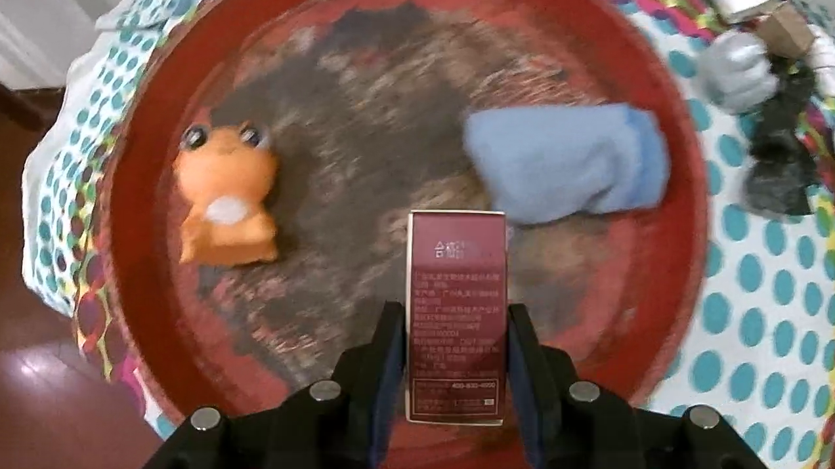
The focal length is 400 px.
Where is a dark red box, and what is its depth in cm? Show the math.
Pixel: (458, 249)
Edge pixels: (406, 316), (506, 318)
Apparent size = √((506 − 406)² + (318 − 316)²) = 100 px
Real size ≈ 2.8 cm
Depth = focal length × real size ÷ apparent size = 400 × 2.8 ÷ 100 = 11.2 cm
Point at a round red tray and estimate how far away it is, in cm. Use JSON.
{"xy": [363, 50], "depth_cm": 23.0}
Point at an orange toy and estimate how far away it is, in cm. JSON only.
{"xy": [224, 169], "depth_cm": 16.7}
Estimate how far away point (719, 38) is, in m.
0.198
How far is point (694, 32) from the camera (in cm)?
24.8
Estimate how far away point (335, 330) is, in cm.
18.3
